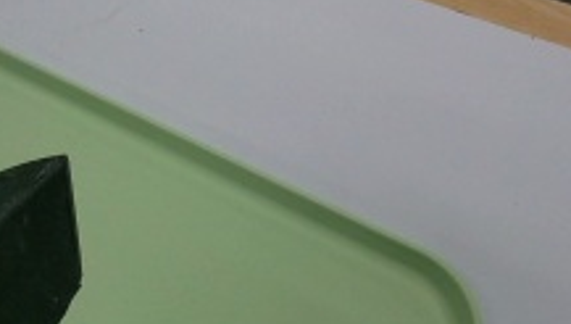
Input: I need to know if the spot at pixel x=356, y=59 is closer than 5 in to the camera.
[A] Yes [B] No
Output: [B] No
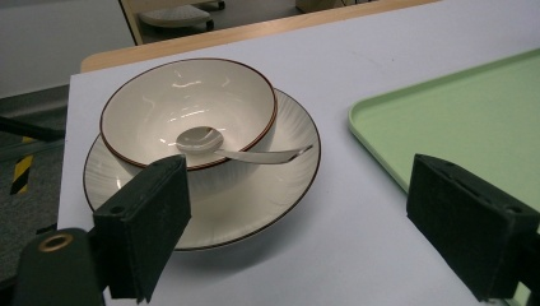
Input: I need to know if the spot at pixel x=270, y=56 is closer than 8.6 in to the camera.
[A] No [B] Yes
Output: [A] No
